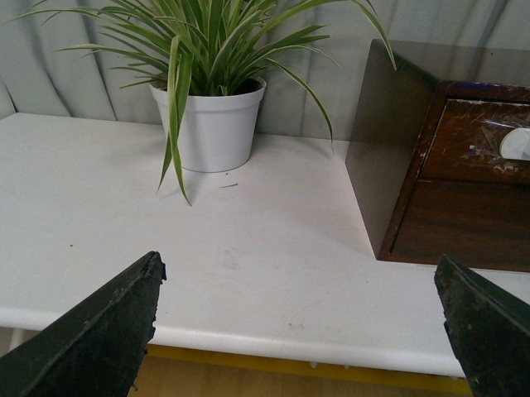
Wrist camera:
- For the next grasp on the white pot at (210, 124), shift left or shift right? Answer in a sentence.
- With respect to the fingers, the white pot at (210, 124) is located on the left.
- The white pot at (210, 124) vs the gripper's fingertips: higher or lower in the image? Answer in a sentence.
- In the image, the white pot at (210, 124) appears higher than the gripper's fingertips.
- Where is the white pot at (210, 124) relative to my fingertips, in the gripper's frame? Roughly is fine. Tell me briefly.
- Go 9 centimeters left, 7 centimeters down and 40 centimeters forward.
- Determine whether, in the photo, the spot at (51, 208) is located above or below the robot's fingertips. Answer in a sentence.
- The spot at (51, 208) appears above the robot's fingertips in the photo.
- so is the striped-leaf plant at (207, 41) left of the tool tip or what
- yes
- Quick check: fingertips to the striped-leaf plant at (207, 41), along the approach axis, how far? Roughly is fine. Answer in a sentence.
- Along the tool axis, the striped-leaf plant at (207, 41) sits beyond the tool tip by 42 centimeters.
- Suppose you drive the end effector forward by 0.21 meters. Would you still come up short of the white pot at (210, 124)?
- yes
